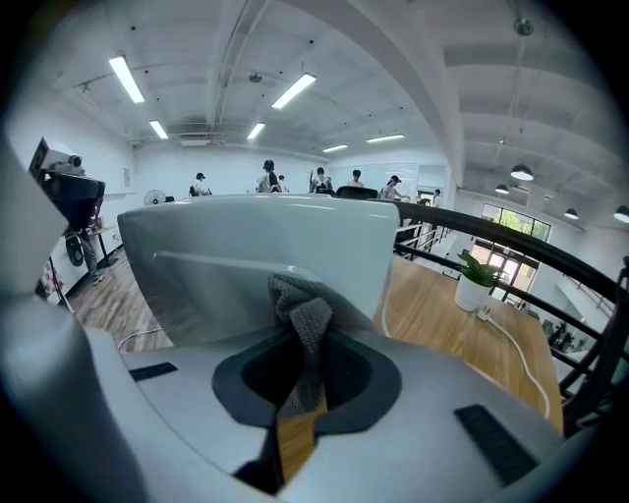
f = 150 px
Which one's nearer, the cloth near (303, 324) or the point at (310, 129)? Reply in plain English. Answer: Of the cloth near (303, 324) and the point at (310, 129), the one in front from the camera's view is the cloth near (303, 324).
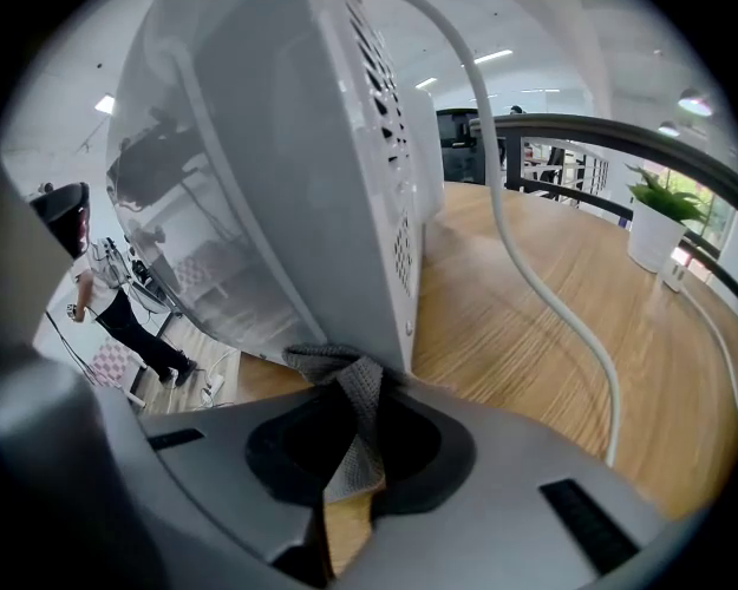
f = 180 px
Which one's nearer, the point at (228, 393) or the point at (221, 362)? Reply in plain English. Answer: Of the point at (228, 393) and the point at (221, 362), the one in front from the camera's view is the point at (228, 393).
